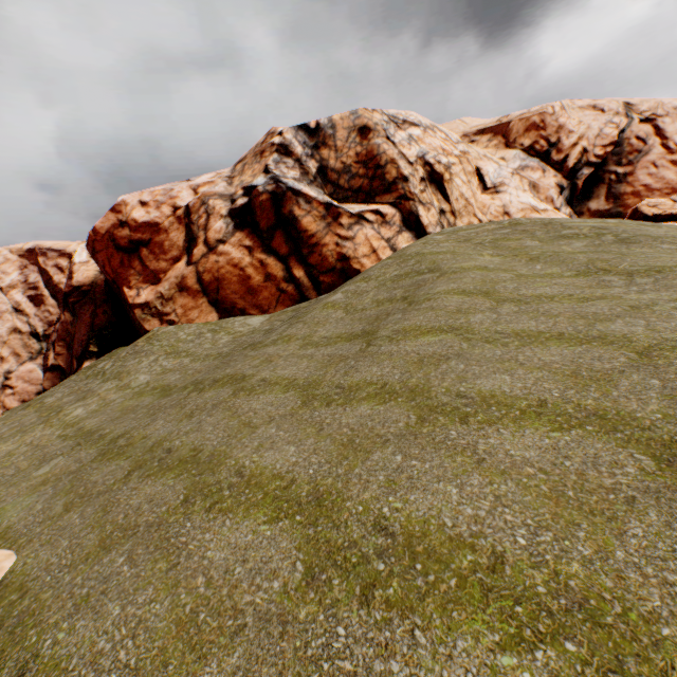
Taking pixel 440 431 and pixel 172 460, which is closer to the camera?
pixel 440 431

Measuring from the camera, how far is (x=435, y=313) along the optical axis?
1067 cm

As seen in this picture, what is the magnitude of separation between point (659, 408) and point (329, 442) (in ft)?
16.1

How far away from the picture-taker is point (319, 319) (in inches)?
576

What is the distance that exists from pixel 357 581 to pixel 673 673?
7.88ft

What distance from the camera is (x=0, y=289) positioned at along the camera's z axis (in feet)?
149

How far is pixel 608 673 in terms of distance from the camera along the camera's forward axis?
236 cm

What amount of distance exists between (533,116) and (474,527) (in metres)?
45.4

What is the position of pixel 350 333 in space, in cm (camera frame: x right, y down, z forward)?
(42, -17, 1182)

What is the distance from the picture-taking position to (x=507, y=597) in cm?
296

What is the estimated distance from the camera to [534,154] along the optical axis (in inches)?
1425

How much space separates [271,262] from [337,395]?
57.6 feet

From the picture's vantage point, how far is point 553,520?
355cm

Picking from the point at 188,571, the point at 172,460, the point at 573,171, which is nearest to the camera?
the point at 188,571

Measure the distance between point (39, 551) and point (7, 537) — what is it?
6.23ft

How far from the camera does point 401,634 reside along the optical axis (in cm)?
290

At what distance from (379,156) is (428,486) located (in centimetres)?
2544

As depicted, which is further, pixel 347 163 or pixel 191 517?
pixel 347 163

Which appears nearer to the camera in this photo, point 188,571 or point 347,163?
point 188,571

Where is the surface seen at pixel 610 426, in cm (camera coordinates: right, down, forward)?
(378, 123, 470)

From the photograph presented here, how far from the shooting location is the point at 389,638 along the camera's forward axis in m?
2.89

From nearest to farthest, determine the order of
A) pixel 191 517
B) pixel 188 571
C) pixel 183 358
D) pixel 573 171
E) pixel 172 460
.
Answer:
1. pixel 188 571
2. pixel 191 517
3. pixel 172 460
4. pixel 183 358
5. pixel 573 171

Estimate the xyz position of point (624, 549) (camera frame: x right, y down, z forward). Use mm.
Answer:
(2647, 1952, 3131)
